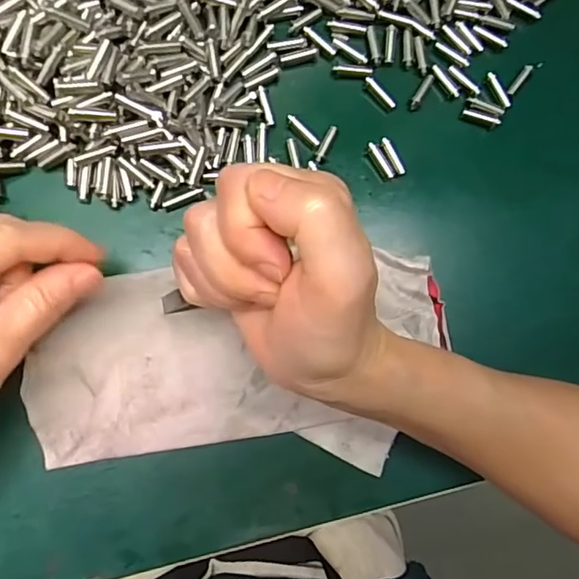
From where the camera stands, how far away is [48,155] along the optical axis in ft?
0.873

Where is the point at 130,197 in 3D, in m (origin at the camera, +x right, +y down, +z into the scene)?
(-0.077, -0.045, 0.270)

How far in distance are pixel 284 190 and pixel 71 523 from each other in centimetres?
18.8

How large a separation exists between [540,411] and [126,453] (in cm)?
18.3

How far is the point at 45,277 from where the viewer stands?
0.215m

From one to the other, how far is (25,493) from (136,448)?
52 millimetres

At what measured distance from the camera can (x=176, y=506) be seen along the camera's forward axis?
261mm

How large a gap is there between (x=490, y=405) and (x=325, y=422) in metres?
0.080

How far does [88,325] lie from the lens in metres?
0.262

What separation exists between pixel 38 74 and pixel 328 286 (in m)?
0.178

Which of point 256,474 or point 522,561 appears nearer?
point 256,474

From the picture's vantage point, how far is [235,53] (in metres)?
0.284

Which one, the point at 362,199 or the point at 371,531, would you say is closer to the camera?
the point at 362,199

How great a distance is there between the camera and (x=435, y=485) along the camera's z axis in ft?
0.860

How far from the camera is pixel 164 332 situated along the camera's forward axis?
0.878ft

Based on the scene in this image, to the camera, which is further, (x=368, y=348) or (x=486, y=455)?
(x=486, y=455)

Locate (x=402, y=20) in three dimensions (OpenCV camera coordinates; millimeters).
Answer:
(60, -143, 295)

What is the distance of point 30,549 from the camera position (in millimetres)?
251

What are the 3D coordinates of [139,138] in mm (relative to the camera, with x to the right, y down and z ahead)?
(-70, -71, 262)

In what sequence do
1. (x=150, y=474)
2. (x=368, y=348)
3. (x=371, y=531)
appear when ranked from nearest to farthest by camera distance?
(x=368, y=348) → (x=150, y=474) → (x=371, y=531)

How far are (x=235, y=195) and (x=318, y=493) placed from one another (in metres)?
0.158

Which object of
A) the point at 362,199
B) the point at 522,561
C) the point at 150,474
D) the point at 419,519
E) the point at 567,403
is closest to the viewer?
the point at 567,403

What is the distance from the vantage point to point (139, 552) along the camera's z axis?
0.257 meters
